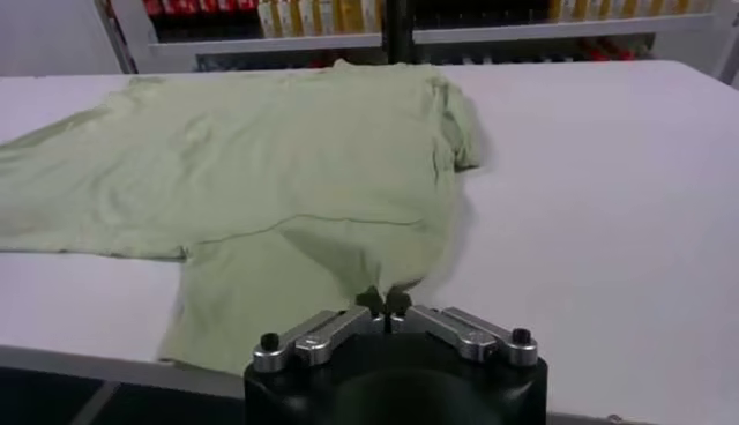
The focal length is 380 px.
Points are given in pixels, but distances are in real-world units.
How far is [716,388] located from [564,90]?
361 millimetres

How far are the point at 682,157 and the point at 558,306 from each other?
21.6cm

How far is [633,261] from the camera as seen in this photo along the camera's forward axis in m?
0.245

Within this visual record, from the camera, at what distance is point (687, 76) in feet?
1.526

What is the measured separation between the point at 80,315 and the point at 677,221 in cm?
40.6

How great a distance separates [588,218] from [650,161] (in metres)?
0.111

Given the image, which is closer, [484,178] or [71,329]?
[71,329]

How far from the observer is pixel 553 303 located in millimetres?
228

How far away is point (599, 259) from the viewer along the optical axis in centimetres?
24.9

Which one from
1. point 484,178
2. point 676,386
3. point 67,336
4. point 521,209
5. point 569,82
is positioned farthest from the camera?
point 569,82

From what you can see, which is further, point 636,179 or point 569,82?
point 569,82

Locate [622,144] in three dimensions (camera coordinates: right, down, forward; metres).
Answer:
(0.231, -0.067, 0.352)

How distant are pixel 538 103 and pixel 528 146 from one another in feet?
0.331

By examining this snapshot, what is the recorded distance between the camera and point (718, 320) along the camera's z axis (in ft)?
0.686

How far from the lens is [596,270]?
0.242 meters

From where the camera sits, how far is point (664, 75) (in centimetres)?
47.2

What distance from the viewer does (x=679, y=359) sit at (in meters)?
0.195

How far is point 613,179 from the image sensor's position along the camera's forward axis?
311 mm

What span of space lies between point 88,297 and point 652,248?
1.231ft

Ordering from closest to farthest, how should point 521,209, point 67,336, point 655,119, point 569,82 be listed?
1. point 67,336
2. point 521,209
3. point 655,119
4. point 569,82

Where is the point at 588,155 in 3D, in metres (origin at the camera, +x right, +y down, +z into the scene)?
(0.193, -0.056, 0.342)

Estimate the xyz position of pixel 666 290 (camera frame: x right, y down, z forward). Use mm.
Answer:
(175, 44, 227)
